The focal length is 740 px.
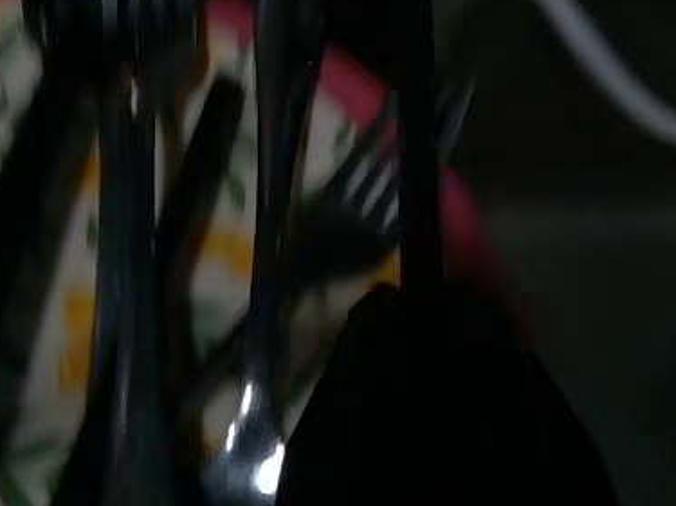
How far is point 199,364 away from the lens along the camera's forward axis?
13.7 centimetres

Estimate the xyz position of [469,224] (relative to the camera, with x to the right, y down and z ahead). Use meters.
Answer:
(0.028, -0.006, 0.153)

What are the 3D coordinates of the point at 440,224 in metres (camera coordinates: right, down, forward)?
(0.019, -0.005, 0.131)

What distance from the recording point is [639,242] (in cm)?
43.0

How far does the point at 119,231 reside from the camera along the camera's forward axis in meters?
0.14

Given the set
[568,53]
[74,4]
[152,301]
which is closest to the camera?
[152,301]

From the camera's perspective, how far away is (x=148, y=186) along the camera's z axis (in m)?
0.15

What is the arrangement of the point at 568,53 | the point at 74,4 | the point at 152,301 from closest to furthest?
the point at 152,301 < the point at 74,4 < the point at 568,53

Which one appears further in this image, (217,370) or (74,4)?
(74,4)

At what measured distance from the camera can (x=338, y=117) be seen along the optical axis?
6.67 inches

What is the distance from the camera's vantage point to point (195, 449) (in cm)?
12.8

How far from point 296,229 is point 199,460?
4.7 centimetres

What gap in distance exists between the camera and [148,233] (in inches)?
5.65

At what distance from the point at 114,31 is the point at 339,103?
5.4 cm

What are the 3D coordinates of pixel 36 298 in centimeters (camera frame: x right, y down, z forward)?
(-5.9, 0.9, 14.4)

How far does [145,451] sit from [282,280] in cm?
3.9

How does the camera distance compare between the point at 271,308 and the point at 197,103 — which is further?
the point at 197,103

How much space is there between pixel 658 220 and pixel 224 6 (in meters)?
0.34

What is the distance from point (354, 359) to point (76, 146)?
0.308 feet

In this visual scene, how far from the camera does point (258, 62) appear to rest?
0.533 feet

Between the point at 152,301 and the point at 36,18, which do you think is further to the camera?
the point at 36,18

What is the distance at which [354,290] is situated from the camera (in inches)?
5.65

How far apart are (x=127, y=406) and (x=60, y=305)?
0.03m
